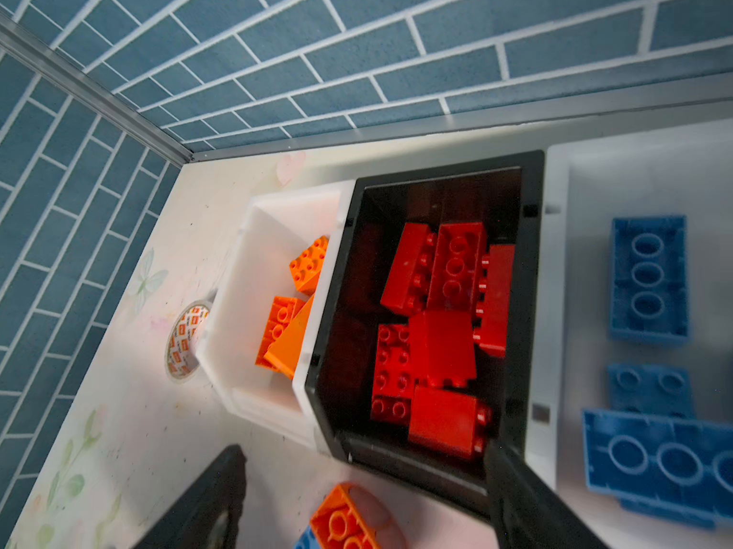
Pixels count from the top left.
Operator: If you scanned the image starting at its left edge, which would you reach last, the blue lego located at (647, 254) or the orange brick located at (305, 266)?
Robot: the blue lego
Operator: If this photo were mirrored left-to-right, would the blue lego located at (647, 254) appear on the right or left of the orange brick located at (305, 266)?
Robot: left
